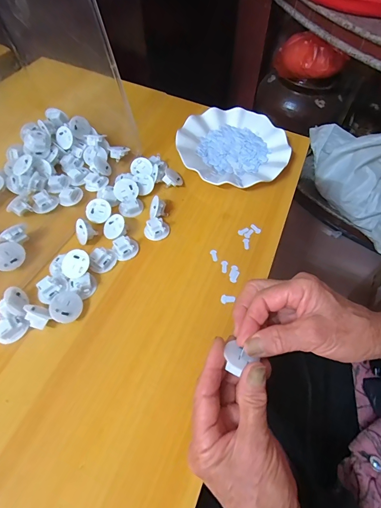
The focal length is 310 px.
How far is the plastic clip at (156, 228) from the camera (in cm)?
41.9
